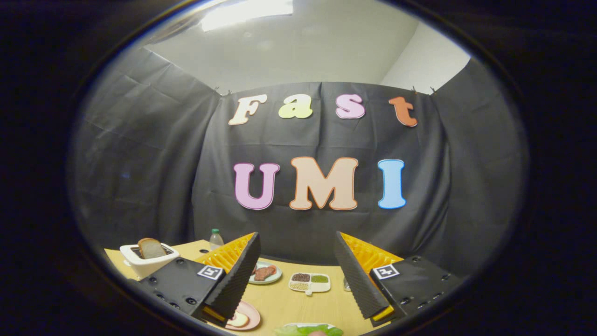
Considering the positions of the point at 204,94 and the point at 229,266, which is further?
the point at 204,94

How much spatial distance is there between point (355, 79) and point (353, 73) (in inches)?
4.64

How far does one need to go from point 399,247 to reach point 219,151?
1311 mm

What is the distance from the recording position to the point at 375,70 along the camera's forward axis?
1423 mm

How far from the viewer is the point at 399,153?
73.1cm

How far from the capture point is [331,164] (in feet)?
2.569

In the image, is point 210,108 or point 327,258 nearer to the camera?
point 327,258

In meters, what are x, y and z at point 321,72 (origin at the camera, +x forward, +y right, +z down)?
(1.540, 0.243, -1.506)

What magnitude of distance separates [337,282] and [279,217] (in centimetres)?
48.6

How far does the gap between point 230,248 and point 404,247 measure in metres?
0.896

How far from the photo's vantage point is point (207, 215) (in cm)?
83.8

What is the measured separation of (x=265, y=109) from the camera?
95.3 centimetres

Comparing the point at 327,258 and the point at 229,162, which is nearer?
the point at 327,258

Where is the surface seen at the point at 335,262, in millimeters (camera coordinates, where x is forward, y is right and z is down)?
(682, 178, 548)

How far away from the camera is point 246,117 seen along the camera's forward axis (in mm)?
968

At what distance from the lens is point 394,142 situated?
749mm

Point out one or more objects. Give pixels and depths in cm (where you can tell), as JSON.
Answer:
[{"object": "green cap", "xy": [215, 231], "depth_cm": 50.0}, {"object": "white toaster", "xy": [145, 263]}, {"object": "wooden table", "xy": [284, 303]}, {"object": "leafy greens", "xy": [303, 331]}, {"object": "pink plate", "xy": [253, 315]}]

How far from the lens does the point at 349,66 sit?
4.673ft
